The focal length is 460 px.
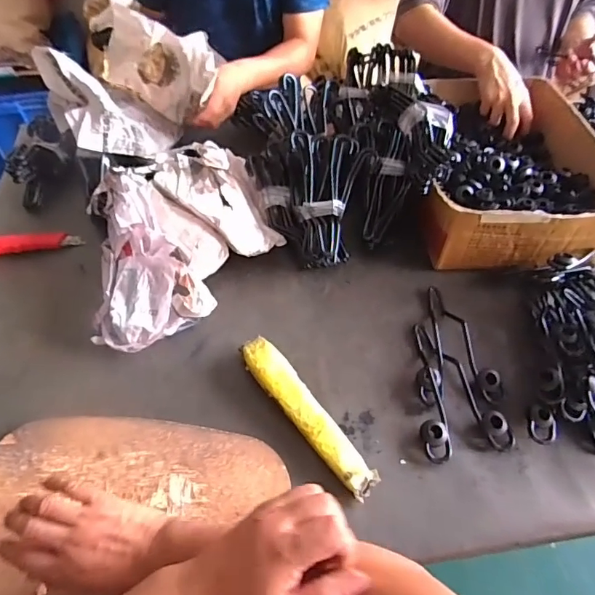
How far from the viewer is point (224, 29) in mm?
1028

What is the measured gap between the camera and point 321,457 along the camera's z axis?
55.9 cm

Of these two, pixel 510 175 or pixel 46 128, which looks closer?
pixel 510 175

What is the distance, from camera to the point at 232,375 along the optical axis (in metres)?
0.638

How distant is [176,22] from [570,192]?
35.97 inches

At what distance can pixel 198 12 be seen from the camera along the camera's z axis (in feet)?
3.343

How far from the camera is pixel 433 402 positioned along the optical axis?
0.620 metres

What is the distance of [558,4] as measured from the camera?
100.2 cm

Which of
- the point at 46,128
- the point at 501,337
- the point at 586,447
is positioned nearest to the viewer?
the point at 586,447

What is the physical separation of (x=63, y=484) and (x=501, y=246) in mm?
681

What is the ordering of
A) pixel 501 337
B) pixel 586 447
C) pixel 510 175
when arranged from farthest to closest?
pixel 510 175 > pixel 501 337 > pixel 586 447

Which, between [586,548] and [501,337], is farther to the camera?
[586,548]

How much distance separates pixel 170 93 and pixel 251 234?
325mm

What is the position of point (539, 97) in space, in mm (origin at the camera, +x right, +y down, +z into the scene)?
(486, -401, 918)

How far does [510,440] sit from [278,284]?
397 mm

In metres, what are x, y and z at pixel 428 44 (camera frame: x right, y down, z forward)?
(0.280, -0.544, 0.981)

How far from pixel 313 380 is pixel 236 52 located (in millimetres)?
817

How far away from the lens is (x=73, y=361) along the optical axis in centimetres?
64.9

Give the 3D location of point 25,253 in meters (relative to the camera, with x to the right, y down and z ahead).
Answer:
(-0.448, -0.073, 0.753)

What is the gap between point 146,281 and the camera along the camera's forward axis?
0.641 meters

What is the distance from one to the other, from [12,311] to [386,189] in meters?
0.612

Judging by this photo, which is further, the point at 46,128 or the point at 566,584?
the point at 566,584

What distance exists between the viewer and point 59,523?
1.352 ft
